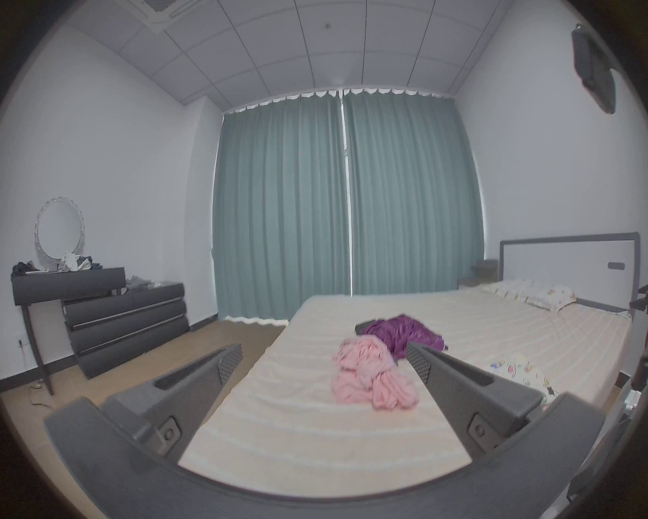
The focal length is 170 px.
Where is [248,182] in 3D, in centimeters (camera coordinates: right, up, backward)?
(-88.7, 91.4, -189.3)

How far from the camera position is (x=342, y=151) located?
68.95 inches

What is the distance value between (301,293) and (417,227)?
142.6 cm

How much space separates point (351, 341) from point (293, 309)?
4.705 ft

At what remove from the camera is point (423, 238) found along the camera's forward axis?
170.3cm

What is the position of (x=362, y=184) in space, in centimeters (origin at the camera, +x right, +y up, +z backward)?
(41.7, 79.8, -174.7)

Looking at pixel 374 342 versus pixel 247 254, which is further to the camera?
pixel 247 254

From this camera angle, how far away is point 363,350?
46.2 cm

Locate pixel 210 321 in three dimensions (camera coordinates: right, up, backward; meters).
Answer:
(-1.395, -0.762, -1.876)

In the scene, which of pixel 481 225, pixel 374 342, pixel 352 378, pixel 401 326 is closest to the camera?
pixel 352 378

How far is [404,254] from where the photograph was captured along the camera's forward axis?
1729 mm

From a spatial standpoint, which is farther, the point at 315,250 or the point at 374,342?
the point at 315,250

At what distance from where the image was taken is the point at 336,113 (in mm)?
1736

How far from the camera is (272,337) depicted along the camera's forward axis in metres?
1.583

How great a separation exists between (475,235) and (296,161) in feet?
7.407

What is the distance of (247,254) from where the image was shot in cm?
190.7

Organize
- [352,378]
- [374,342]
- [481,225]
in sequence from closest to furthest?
[352,378] → [374,342] → [481,225]

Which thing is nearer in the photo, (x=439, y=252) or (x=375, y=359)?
(x=375, y=359)

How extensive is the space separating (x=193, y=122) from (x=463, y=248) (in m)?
3.561

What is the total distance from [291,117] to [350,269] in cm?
201.1

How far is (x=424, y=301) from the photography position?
118.6 cm

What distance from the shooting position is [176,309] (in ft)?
4.681

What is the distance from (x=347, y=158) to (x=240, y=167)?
4.313 feet
